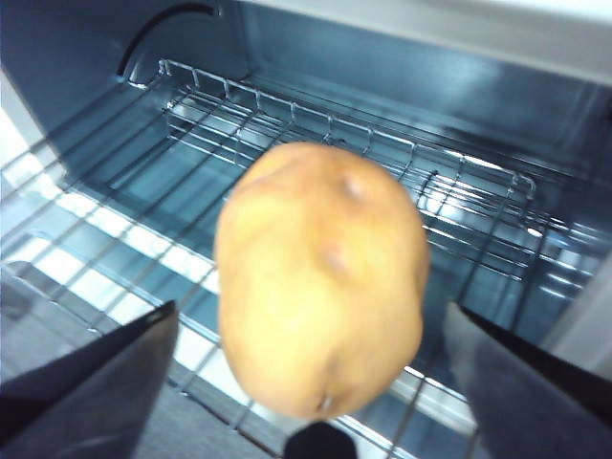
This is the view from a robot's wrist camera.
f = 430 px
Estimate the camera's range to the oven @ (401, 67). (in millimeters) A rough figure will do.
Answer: Approximately 303 millimeters.
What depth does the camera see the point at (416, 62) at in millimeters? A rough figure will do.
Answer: Approximately 296 millimeters.
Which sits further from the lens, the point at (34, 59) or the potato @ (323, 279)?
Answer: The point at (34, 59).
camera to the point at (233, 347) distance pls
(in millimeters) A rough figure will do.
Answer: Approximately 116 millimeters.
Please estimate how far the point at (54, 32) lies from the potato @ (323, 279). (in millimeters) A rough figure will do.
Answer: Approximately 212 millimeters.
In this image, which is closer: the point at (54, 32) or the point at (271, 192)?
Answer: The point at (271, 192).
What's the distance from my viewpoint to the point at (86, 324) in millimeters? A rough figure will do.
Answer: Approximately 246 millimeters.
